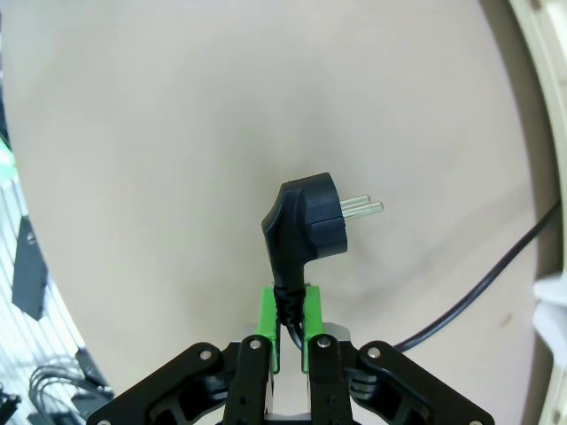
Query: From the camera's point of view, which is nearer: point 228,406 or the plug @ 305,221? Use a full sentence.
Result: Of point 228,406 and the plug @ 305,221, the shallower in depth is point 228,406.
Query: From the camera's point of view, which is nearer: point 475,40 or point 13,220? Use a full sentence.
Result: Of point 475,40 and point 13,220, the shallower in depth is point 475,40.
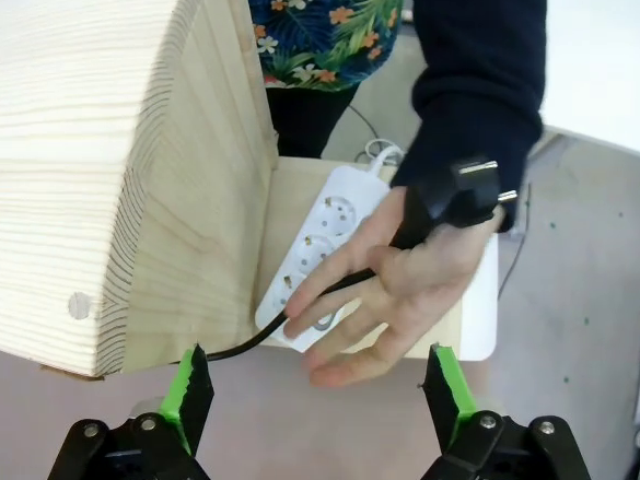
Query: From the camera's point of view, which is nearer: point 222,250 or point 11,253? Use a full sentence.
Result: Of point 222,250 and point 11,253, the shallower in depth is point 11,253.
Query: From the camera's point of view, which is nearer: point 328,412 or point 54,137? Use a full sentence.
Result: Of point 328,412 and point 54,137, the shallower in depth is point 54,137.
